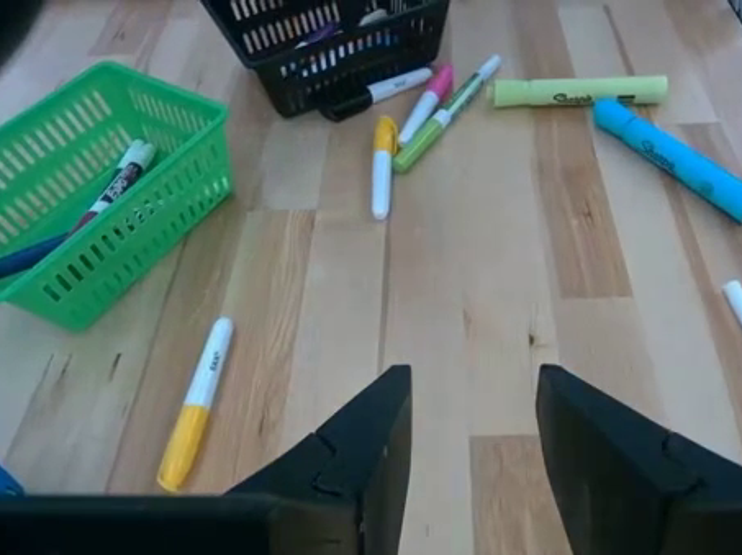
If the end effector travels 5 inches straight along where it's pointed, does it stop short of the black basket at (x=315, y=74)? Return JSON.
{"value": true}
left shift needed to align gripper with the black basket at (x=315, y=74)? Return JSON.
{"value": true}
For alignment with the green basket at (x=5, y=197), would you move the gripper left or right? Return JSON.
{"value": "left"}
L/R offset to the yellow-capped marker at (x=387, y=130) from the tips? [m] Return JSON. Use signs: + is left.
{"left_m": 0.039}
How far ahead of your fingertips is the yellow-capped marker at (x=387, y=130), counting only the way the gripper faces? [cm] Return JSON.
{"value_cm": 26.9}
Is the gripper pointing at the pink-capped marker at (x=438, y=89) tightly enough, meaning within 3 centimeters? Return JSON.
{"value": false}
